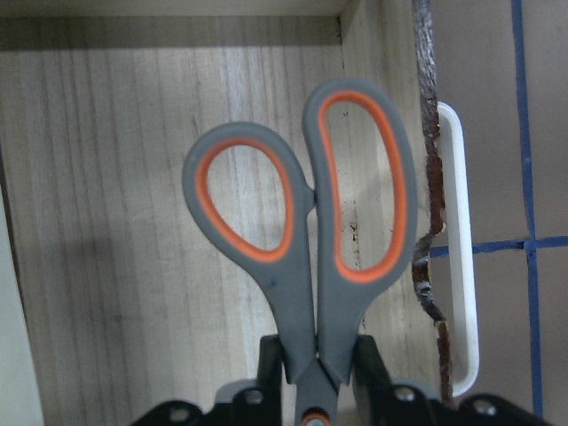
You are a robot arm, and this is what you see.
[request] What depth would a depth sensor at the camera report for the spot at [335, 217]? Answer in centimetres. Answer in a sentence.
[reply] The z-distance from the camera to the spot at [335, 217] is 14.2 cm.
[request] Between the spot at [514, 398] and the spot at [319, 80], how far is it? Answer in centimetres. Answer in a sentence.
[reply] The direct distance between the spot at [319, 80] and the spot at [514, 398] works out to 35.9 cm.
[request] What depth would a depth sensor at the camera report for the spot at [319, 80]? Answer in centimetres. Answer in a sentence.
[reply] The estimated depth of the spot at [319, 80] from the camera is 24.8 cm.
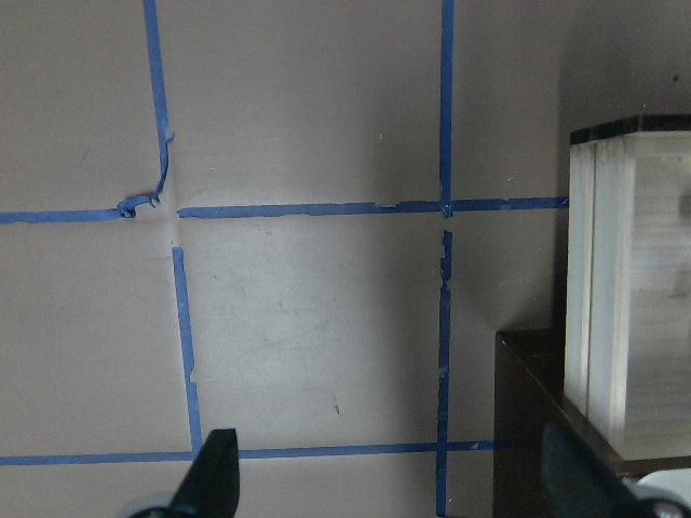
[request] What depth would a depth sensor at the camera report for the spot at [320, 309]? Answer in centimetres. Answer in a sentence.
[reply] The z-distance from the camera to the spot at [320, 309] is 42.5 cm.
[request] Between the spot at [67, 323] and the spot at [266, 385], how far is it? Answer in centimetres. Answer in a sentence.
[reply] The direct distance between the spot at [266, 385] and the spot at [67, 323] works out to 17.1 cm.
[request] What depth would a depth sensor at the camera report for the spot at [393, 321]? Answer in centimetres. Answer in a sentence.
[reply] The estimated depth of the spot at [393, 321] from the camera is 43.2 cm.
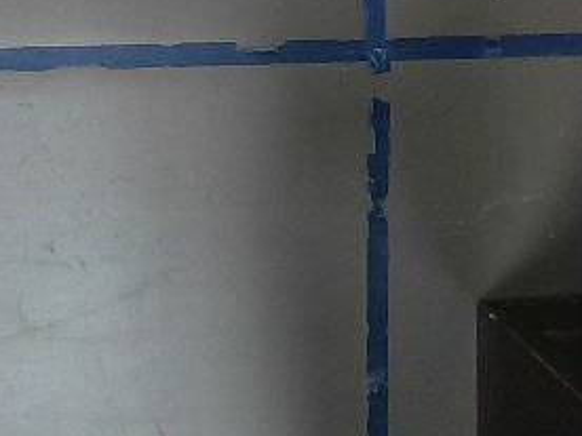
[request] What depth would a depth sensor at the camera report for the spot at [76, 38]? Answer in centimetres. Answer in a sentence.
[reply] The z-distance from the camera to the spot at [76, 38] is 42.6 cm.
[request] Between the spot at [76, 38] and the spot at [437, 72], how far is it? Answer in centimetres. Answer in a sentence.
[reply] The direct distance between the spot at [437, 72] and the spot at [76, 38] works out to 16.0 cm.
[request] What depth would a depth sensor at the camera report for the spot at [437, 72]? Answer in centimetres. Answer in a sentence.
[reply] The estimated depth of the spot at [437, 72] from the camera is 44.3 cm.
